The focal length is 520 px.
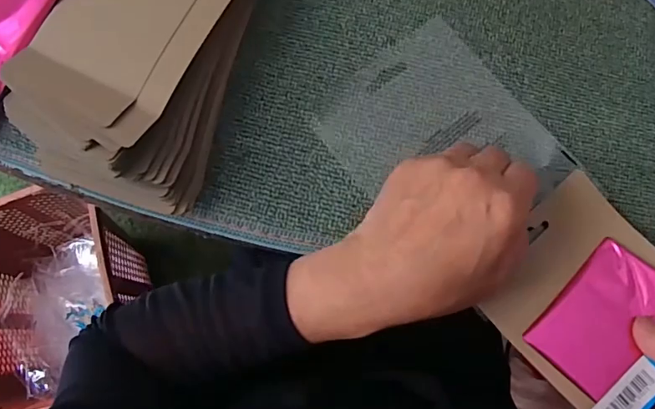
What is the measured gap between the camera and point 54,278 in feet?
3.409

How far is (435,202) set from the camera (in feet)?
0.850

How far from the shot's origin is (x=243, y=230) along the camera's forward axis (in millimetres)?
336

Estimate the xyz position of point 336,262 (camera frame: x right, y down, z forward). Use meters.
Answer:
(0.004, 0.030, 0.268)

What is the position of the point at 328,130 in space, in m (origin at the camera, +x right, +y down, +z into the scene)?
(0.001, -0.049, 0.343)

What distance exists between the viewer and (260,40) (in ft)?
1.160

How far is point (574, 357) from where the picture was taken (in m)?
0.280

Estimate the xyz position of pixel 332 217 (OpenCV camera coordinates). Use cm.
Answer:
(0.3, 0.8, 33.4)

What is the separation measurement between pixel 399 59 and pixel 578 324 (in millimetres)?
215

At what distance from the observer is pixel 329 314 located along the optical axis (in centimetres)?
26.1

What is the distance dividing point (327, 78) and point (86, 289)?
884mm

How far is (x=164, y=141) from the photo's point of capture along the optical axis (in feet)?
1.026

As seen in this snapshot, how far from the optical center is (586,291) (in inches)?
11.40

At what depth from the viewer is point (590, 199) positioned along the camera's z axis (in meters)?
0.307
